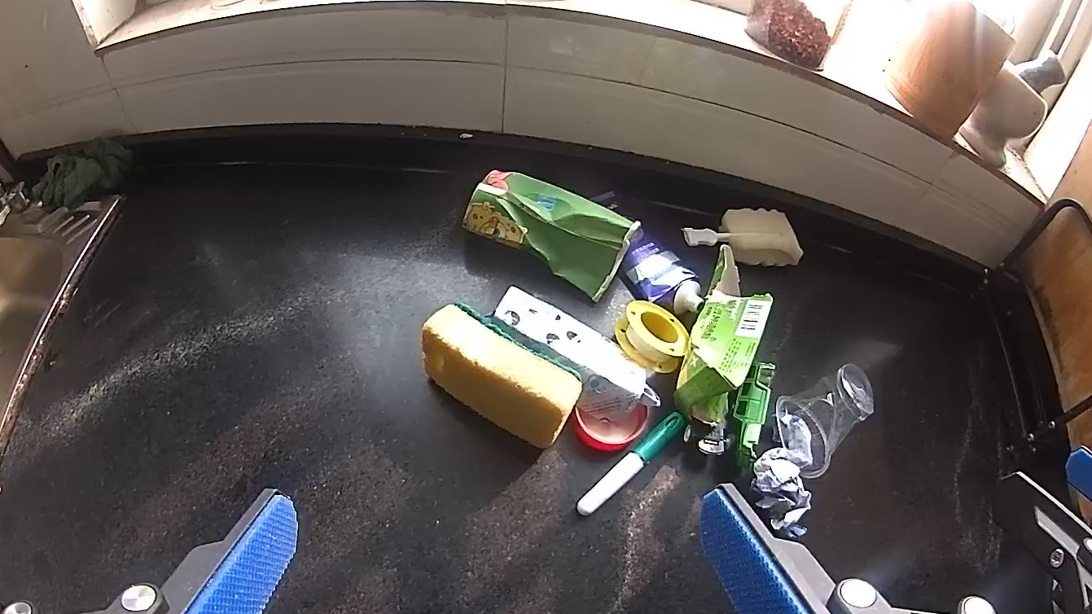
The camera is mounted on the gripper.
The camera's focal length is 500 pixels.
A crop window starts centred on the image; to move it farther from the green cloth @ <81, 173>, should it slide left or right? Answer in JSON.
Answer: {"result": "right"}
Turned upside down by a half turn, would the image show the green cloth @ <81, 173> in its left half? Answer in JSON.
Answer: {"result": "no"}
